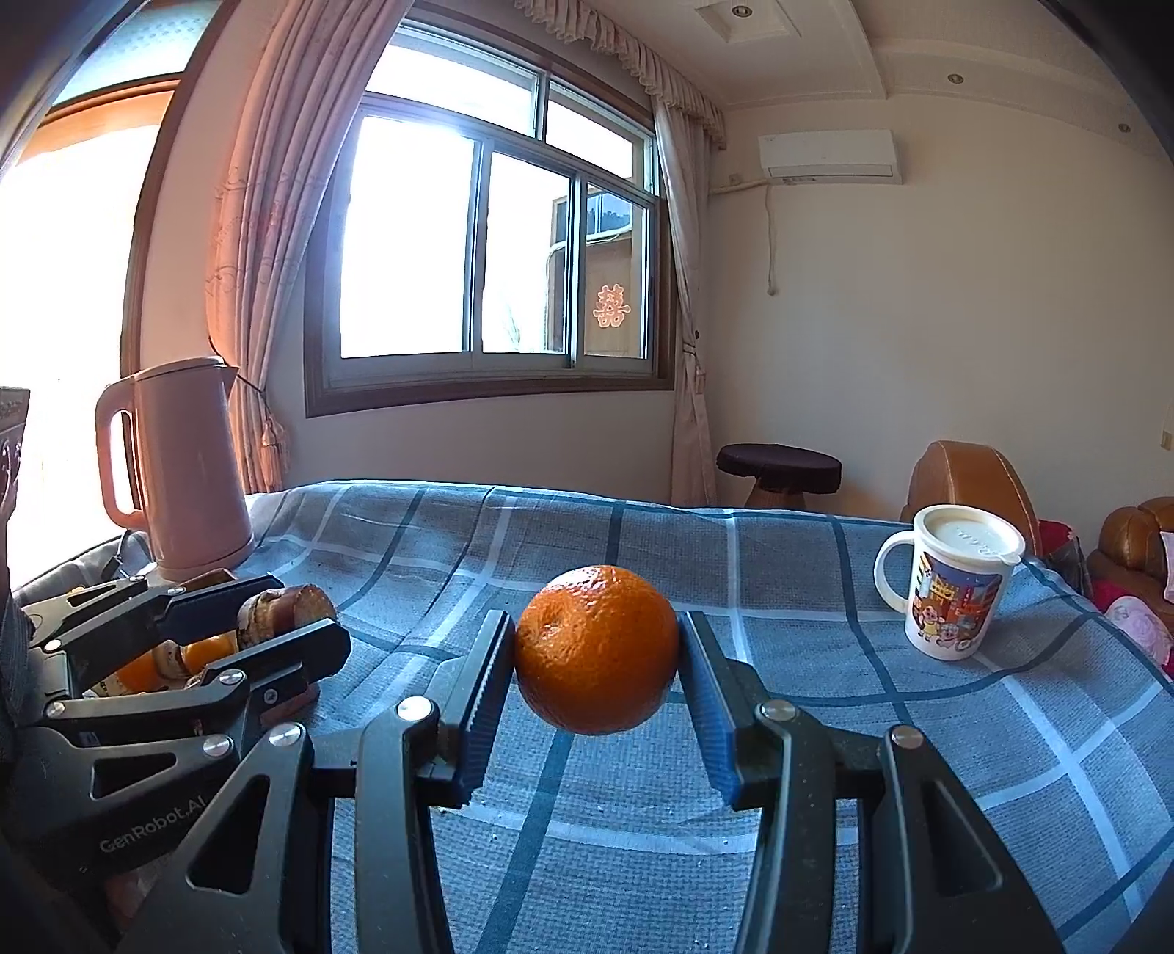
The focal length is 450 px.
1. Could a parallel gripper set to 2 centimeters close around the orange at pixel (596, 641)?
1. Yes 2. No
2. No
